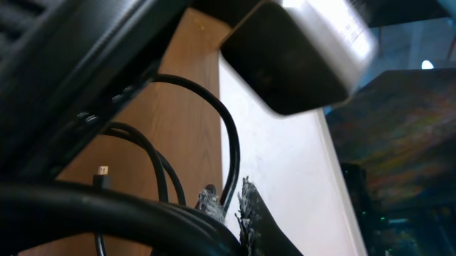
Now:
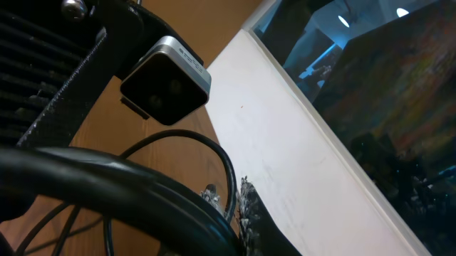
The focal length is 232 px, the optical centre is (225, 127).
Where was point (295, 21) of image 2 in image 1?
hidden
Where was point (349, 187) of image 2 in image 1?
[330, 204]
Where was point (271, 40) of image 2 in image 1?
hidden
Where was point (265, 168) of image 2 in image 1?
[256, 158]
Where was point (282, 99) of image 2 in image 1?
hidden
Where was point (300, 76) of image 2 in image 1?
hidden
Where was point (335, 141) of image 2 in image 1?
[332, 159]
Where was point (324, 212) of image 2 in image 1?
[297, 217]
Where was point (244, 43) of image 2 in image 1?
hidden
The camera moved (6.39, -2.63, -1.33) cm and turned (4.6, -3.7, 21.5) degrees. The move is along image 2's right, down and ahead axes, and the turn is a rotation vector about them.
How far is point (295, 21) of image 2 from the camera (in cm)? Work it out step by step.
In image 1: hidden, so can't triangulate
Estimated depth ~ 97.6 cm
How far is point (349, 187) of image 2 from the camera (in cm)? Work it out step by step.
In image 1: (330, 204)
Lens distortion: small
Without the rotation = (330, 204) rotated by (-4.6, 3.7, -21.5) degrees = (377, 178)
Parallax in x = 377 - 349 = 28 px
Pixels from centre = 377 - 225 = 152 px
Depth = (focal length * move right - pixels from centre * move ahead) / parallax = (232 * 6.39 - 152 * (-1.33)) / 28 = (1482.48 - (-202.16)) / 28 = 1684.64 / 28 = 60.2 cm
